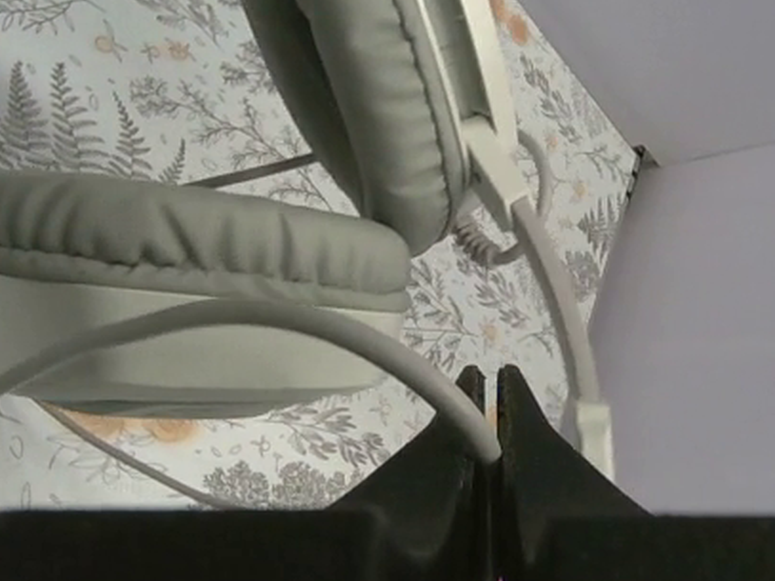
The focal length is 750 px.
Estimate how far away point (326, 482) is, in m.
0.49
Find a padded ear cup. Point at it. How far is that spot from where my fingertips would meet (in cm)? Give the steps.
Where the fingertips would meet: at (490, 379), depth ~ 14.9 cm
Padded ear cup: at (71, 227), depth ~ 15.2 cm
Forward = object depth - fingertip depth = 15.2 - 14.9 = 0.3 cm
Right of the fingertips ~ -8.6 cm
Down from the fingertips ~ -3.0 cm
Straight-line distance = sqrt(forward**2 + right**2 + down**2) = sqrt(0.3**2 + (-8.6)**2 + (-3.0)**2) = 9.1 cm
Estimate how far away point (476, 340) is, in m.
0.61
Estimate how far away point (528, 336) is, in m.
0.66
